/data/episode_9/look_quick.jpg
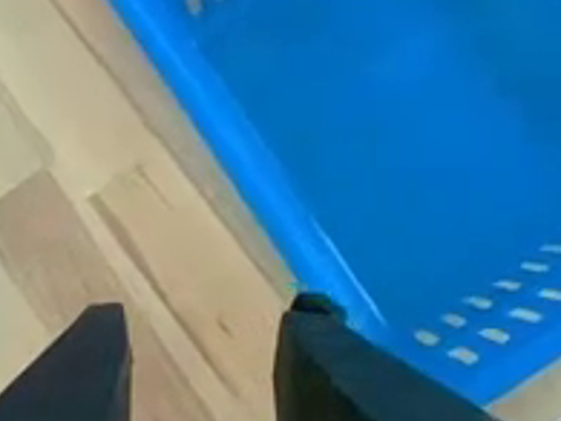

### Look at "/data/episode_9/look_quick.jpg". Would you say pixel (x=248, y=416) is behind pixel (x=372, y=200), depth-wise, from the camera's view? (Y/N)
Y.

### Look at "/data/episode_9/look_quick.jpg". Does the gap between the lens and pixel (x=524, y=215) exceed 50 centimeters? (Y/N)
N.

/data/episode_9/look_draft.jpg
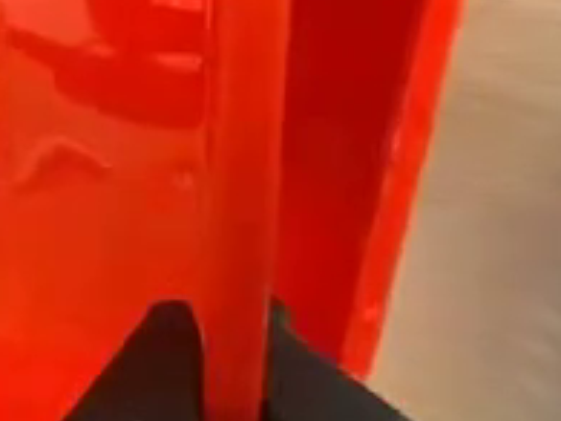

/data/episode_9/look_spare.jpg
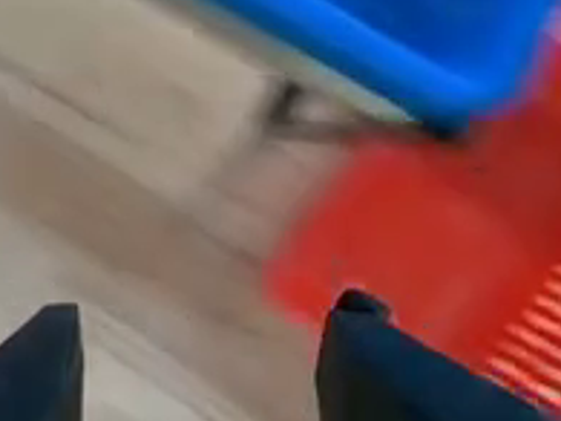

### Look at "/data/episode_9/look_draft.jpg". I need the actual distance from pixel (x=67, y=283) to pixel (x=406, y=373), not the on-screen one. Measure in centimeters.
Around 7.2 centimeters.

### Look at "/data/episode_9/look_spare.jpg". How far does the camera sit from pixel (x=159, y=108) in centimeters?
Roughly 34.3 centimeters from the viewpoint.

